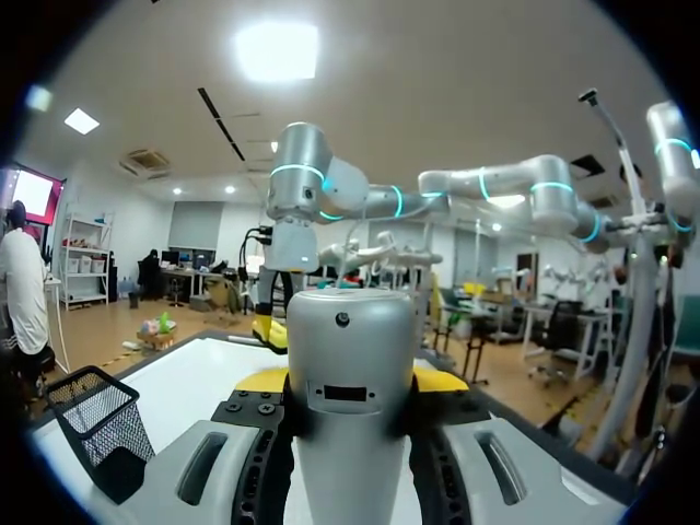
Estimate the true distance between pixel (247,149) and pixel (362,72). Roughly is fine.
2.1 meters

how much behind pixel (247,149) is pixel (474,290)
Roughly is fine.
1.6 meters

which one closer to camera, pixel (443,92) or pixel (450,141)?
pixel (443,92)

